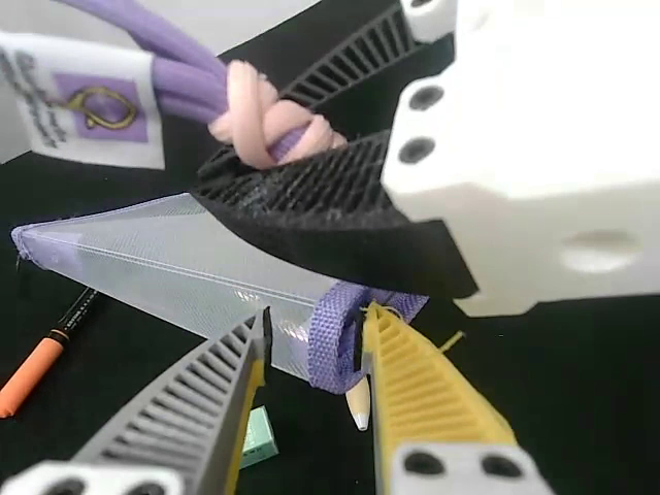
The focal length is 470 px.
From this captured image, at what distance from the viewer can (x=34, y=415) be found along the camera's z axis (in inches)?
9.33

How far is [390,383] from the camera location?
97mm

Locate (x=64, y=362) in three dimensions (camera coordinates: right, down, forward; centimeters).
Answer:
(-13.9, 6.6, 25.9)

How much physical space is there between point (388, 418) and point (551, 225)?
0.162ft

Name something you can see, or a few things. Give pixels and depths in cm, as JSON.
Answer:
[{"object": "small green block", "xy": [256, 438], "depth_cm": 19.9}]

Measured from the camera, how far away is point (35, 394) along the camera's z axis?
0.25 metres

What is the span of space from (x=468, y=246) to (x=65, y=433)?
0.23 m

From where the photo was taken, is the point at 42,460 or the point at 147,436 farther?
the point at 42,460

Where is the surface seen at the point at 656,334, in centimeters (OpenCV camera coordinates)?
(16.4, 4.5, 22.7)

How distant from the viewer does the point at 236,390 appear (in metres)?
0.10

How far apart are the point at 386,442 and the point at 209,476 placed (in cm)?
3.0

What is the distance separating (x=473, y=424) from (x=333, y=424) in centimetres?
14.2

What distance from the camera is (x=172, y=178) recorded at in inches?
15.24

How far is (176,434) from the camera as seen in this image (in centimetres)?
8.1

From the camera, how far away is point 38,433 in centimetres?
22.8

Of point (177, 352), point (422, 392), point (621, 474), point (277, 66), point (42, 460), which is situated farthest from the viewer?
point (277, 66)

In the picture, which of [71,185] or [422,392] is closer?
[422,392]

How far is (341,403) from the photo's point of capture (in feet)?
0.72
